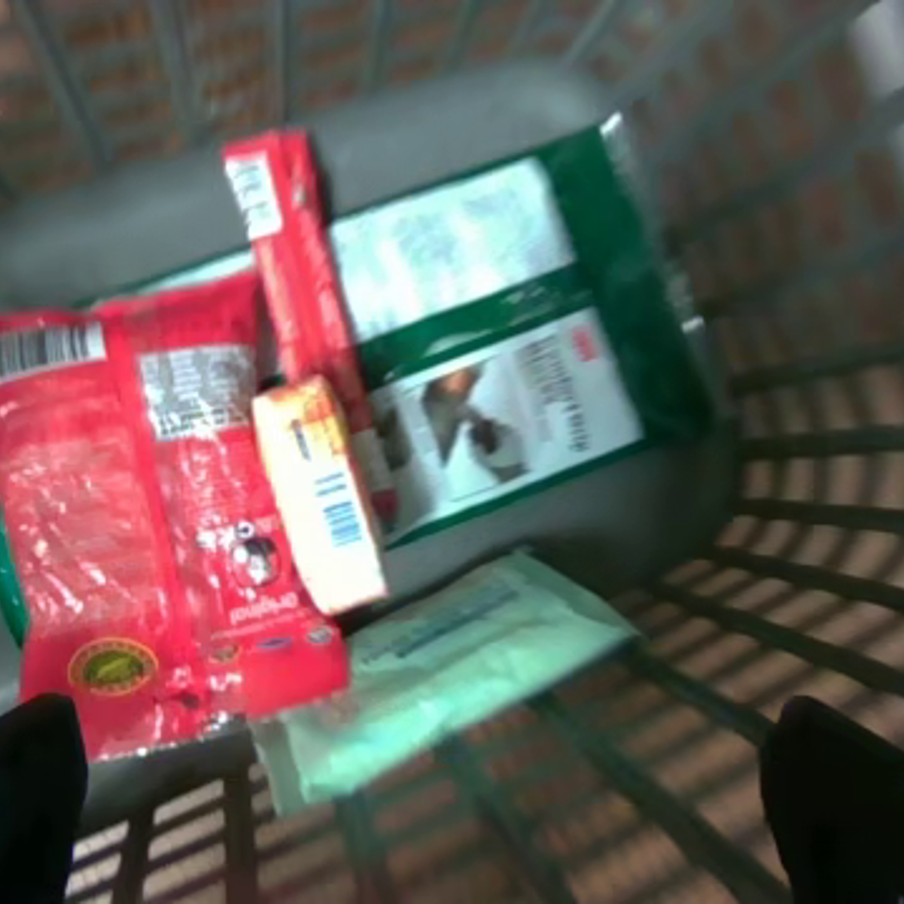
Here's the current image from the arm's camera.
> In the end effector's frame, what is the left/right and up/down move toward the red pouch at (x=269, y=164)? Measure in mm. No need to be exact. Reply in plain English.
The planar move that aligns the end effector with the red pouch at (x=269, y=164) is 58 mm to the left and 33 mm up.
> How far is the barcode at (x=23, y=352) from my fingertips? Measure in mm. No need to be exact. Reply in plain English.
Right now, the barcode at (x=23, y=352) is 235 mm from the gripper tips.
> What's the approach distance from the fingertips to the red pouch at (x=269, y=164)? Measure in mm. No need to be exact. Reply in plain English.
In the pointing direction, the distance still to close between the jaws and the red pouch at (x=269, y=164) is 265 mm.
